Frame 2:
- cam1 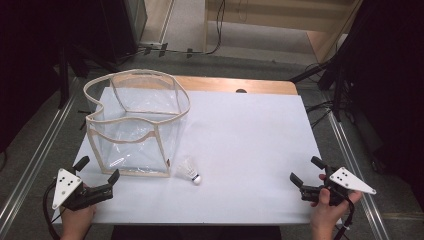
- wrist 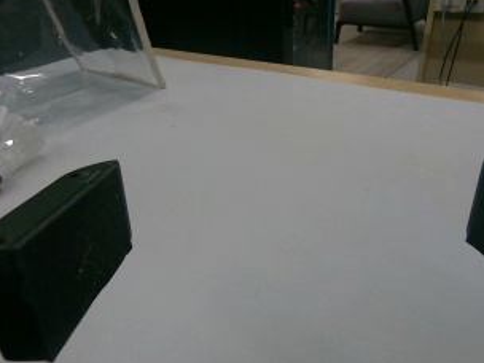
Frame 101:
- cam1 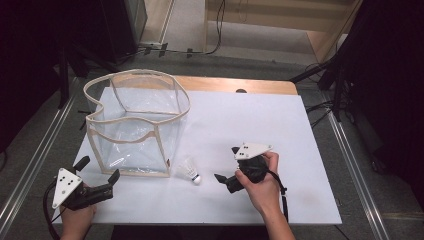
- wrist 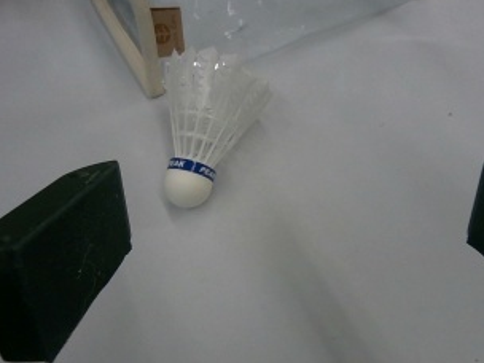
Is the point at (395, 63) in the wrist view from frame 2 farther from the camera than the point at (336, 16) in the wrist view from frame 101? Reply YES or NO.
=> YES
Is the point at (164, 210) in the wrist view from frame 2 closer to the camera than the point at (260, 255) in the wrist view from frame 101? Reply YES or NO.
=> NO
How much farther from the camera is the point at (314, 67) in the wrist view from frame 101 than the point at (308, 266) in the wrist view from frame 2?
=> 1.9in
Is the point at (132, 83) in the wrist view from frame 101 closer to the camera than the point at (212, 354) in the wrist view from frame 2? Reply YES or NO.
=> NO
